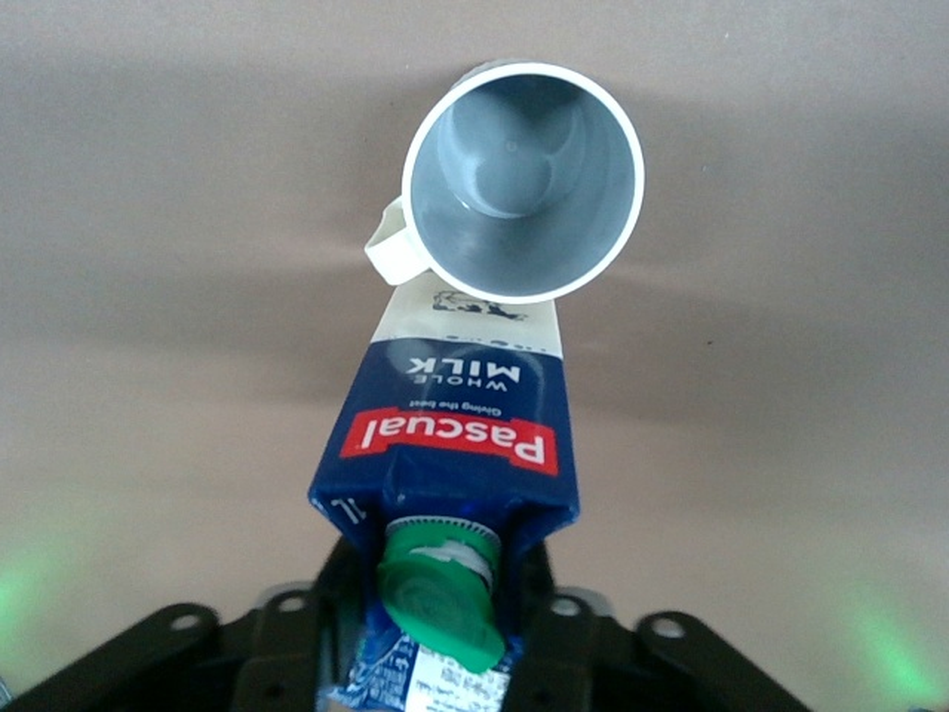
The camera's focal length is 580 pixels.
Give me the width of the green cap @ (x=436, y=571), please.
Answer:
About 1.0 in.
